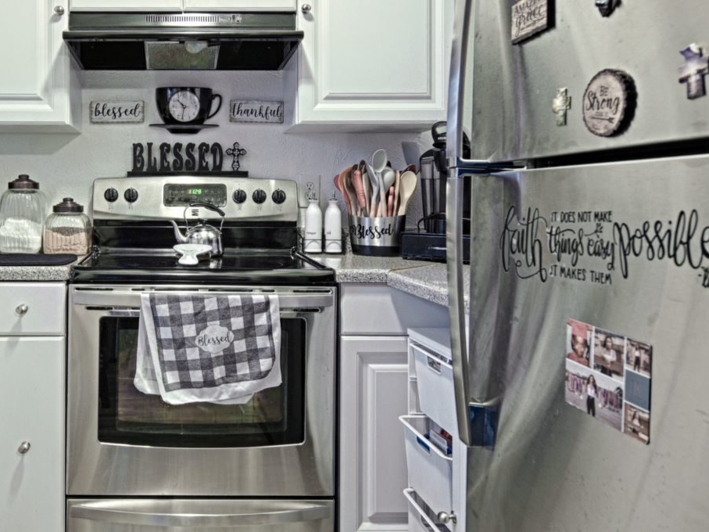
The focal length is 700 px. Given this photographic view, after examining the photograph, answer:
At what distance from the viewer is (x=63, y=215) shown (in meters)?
2.17

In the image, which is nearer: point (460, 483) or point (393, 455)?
point (460, 483)

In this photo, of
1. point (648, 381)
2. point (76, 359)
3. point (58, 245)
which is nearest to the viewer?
point (648, 381)

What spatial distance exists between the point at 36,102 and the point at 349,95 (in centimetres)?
98

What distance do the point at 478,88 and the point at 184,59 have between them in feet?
5.04

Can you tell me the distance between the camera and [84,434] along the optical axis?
1.81 metres

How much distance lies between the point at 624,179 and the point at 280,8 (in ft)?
5.35

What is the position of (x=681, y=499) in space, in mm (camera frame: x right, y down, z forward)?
(270, 200, 678)

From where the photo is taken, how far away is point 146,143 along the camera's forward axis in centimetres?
243

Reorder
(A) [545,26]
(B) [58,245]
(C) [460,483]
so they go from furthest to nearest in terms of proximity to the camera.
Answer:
(B) [58,245] → (C) [460,483] → (A) [545,26]

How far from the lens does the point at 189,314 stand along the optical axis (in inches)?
70.6

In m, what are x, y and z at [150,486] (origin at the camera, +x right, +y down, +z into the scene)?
(-0.56, 0.60, 1.86)

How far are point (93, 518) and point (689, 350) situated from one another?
5.36ft

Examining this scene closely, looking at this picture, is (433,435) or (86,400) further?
(86,400)

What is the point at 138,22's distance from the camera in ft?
6.55

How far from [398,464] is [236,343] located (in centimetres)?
55

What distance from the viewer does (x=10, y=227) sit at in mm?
2181

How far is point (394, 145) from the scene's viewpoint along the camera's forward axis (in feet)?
8.59

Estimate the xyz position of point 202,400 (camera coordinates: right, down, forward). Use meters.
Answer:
(-0.40, 0.35, 1.81)

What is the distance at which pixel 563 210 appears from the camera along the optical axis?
32.7 inches

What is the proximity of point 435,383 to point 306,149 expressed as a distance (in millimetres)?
1308

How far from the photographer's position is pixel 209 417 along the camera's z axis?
1.88 metres
